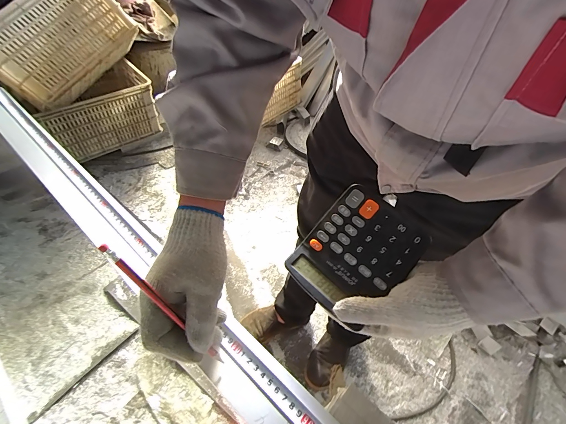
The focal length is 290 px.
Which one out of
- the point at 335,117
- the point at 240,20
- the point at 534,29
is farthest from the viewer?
the point at 335,117

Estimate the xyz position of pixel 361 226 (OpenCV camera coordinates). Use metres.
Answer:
(0.097, 0.017, 0.355)

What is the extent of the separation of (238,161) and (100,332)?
914mm

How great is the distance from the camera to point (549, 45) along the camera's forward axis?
14.5 centimetres

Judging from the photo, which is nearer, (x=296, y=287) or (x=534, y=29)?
(x=534, y=29)

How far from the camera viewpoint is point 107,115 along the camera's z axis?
130.1 centimetres

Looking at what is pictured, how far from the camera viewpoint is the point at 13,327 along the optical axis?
3.039ft

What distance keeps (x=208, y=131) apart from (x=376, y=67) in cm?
16.9

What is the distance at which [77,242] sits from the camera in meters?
1.178

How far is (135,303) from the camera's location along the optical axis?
1003 mm

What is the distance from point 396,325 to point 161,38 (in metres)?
1.801

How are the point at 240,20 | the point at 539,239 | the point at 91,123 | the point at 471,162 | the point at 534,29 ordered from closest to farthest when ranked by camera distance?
1. the point at 534,29
2. the point at 539,239
3. the point at 240,20
4. the point at 471,162
5. the point at 91,123

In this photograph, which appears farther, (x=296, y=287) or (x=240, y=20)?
(x=296, y=287)

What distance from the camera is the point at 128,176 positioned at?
141.3 cm

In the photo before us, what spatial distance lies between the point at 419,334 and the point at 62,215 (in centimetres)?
142.7

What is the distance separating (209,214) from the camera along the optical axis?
0.304 meters

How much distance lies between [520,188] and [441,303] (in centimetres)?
19.5

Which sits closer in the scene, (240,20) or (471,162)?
(240,20)

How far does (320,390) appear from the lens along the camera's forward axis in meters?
0.849

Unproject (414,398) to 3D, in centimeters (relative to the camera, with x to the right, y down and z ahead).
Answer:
(40.2, 56.9, 88.1)

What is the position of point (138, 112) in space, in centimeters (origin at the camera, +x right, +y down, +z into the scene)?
(-69.1, -47.6, 137.6)

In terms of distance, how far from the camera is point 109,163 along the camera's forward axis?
4.856 ft

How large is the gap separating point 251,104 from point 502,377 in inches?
46.48
